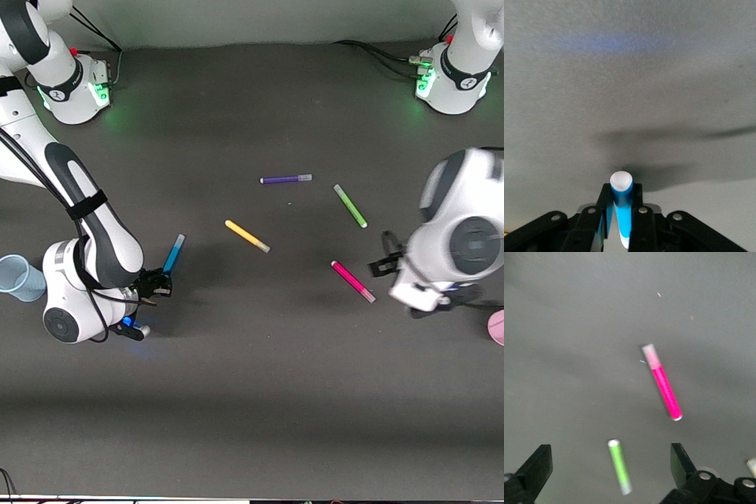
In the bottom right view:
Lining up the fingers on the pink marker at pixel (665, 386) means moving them 73mm right and 40mm up.
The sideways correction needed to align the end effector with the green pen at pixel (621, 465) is 4mm right.
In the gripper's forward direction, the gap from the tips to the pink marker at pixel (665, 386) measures 155mm.
